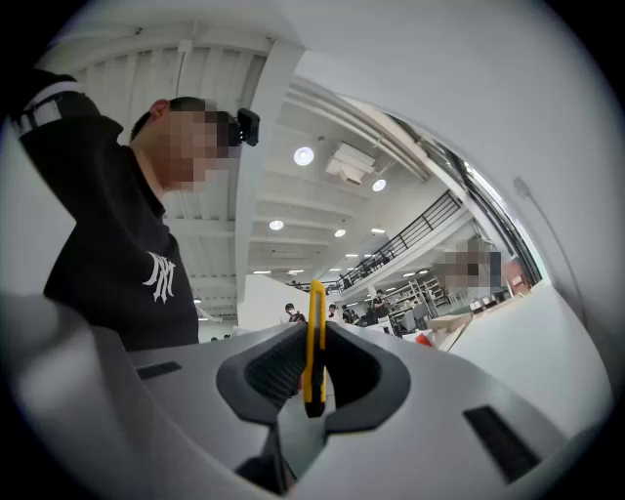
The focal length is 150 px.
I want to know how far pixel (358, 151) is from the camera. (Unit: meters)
The camera is 3.49 m from pixel (358, 151).

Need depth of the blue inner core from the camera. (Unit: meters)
I can't find the blue inner core in this picture.

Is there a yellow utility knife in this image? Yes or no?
Yes

